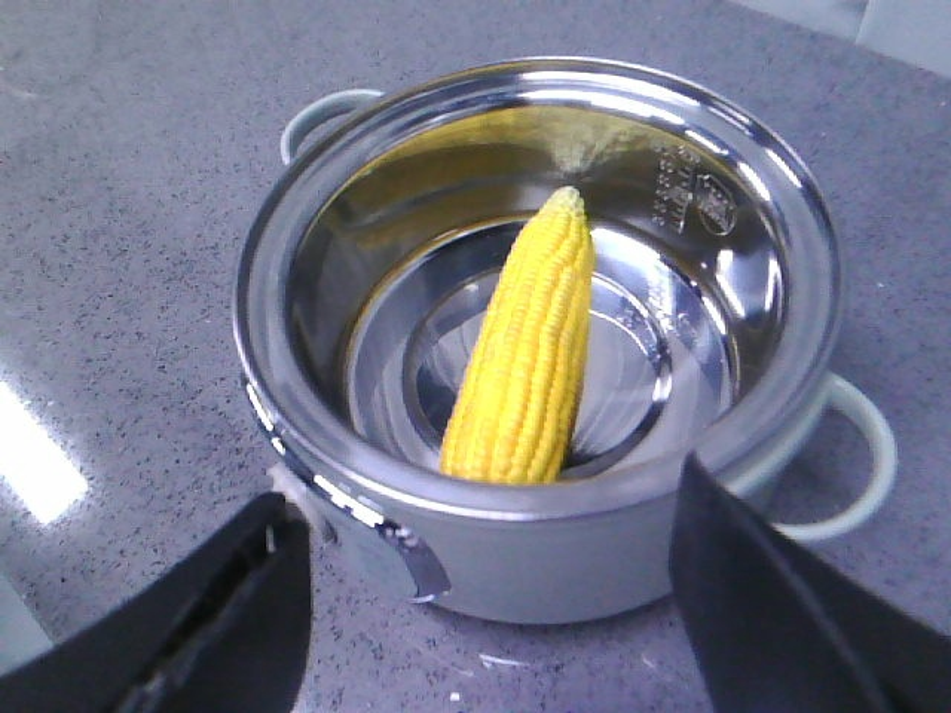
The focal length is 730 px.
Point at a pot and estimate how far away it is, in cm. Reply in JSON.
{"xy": [384, 230], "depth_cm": 36.8}
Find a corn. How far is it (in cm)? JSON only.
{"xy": [510, 427], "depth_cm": 28.8}
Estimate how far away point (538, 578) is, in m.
0.26
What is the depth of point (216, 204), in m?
0.53
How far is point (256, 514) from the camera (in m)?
0.10
